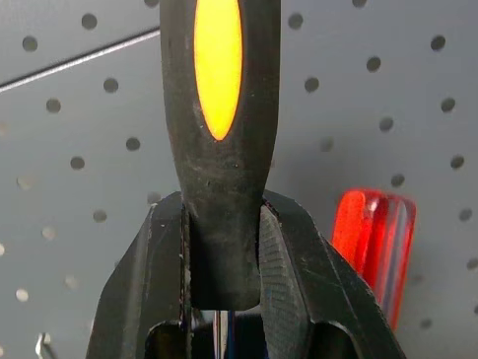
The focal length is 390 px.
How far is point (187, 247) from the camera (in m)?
0.073
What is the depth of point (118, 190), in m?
0.183
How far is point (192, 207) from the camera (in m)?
0.083
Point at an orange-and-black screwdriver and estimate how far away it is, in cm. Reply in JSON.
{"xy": [218, 107], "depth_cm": 7.4}
